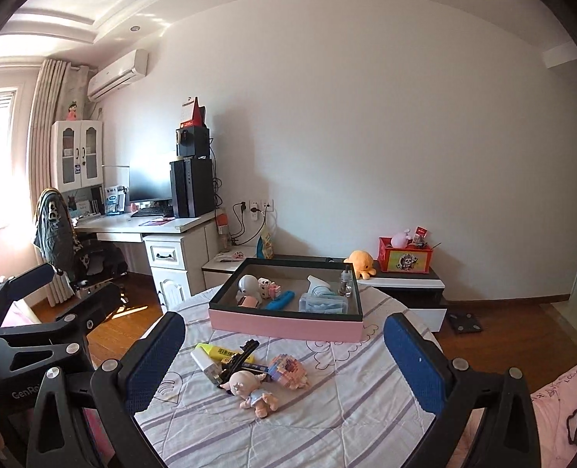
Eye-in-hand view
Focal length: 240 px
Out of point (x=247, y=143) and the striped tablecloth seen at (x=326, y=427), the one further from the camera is point (x=247, y=143).
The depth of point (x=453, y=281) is 150 cm.
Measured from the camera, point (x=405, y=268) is 135 cm away.
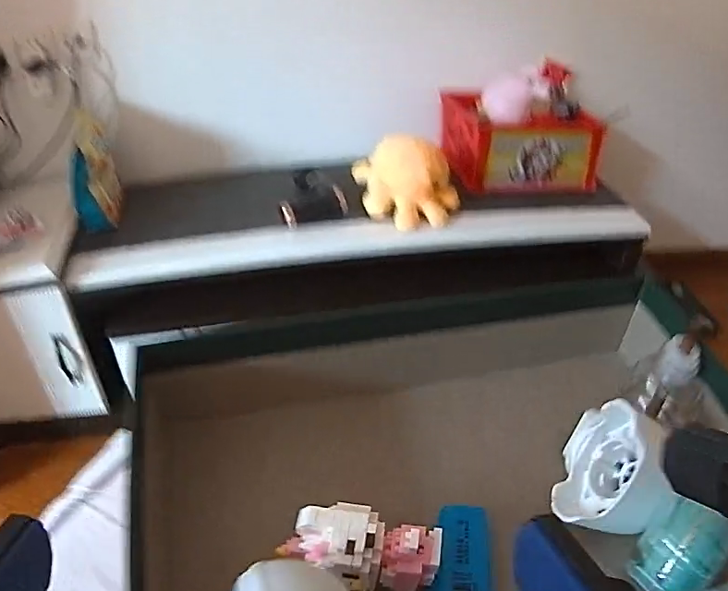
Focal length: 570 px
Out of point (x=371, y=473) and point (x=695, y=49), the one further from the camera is point (x=695, y=49).
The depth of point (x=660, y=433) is 22 cm.
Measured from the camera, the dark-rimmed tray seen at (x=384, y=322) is 27 cm away.
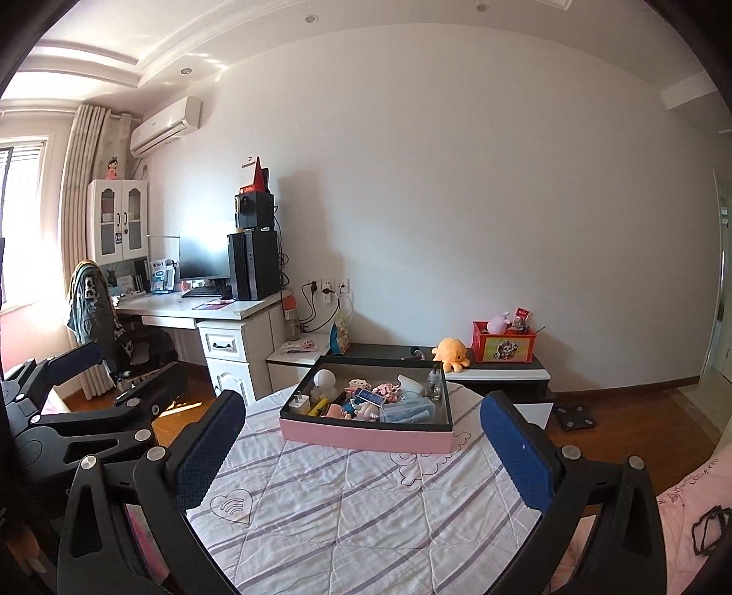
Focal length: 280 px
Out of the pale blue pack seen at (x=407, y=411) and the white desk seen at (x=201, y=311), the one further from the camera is the white desk.
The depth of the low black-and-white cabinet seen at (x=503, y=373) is 125 cm.
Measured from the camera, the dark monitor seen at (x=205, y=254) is 164 cm away.
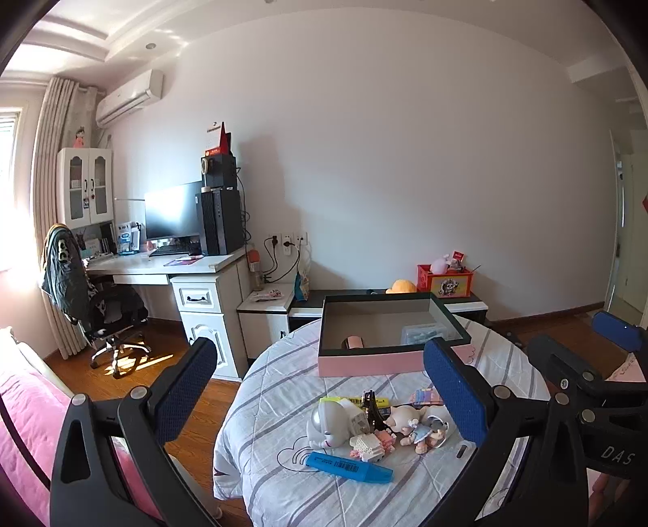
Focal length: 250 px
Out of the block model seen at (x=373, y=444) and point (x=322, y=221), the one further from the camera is point (x=322, y=221).
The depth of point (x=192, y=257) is 135 cm.
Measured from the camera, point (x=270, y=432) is 29 cm away.
